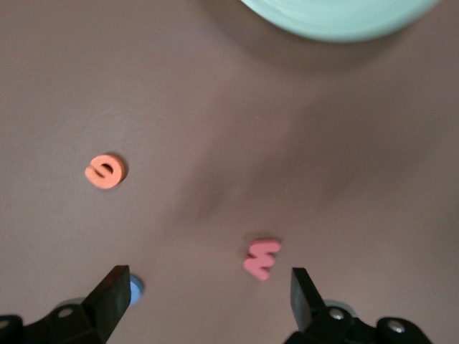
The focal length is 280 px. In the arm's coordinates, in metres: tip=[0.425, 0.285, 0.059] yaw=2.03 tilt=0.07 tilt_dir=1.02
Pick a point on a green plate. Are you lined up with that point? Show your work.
Green plate: at (332, 21)
Going straight down, the gripper lands at: (214, 230)
Gap right in the image: about 0.086 m
Gap up in the image: about 0.157 m
Image right, in the arm's axes = (cos(yaw), sin(yaw)) = (cos(2.03), sin(2.03)) = (-0.443, 0.896)
Image up, in the arm's axes = (-sin(yaw), cos(yaw)) = (-0.896, -0.443)
Move = gap right * image right + gap up * image up = 0.086 * (-0.443, 0.896) + 0.157 * (-0.896, -0.443) = (-0.179, 0.008) m
New position = tip + move = (0.425, 0.285) + (-0.179, 0.008) = (0.246, 0.293) m
Distance to move = sqrt((-0.179)^2 + 0.008^2) = 0.179 m
Lined up (within 0.02 m)? 0.179 >= 0.02, so no
